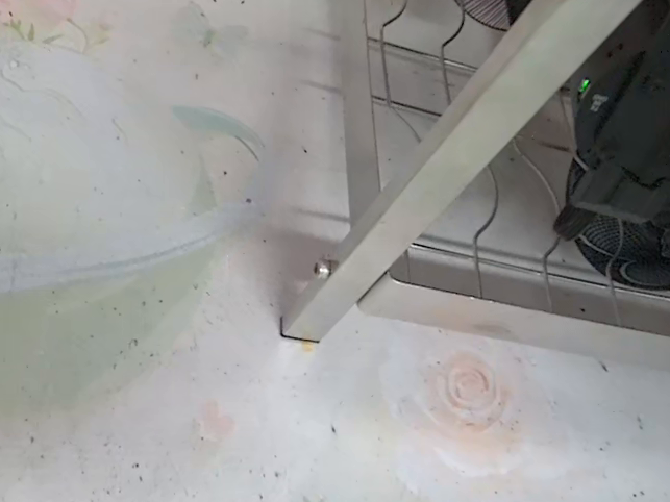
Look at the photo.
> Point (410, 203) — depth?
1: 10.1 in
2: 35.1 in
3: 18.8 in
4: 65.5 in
1
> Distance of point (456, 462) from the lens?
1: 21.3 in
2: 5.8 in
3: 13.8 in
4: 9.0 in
3
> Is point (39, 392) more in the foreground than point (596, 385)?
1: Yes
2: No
1
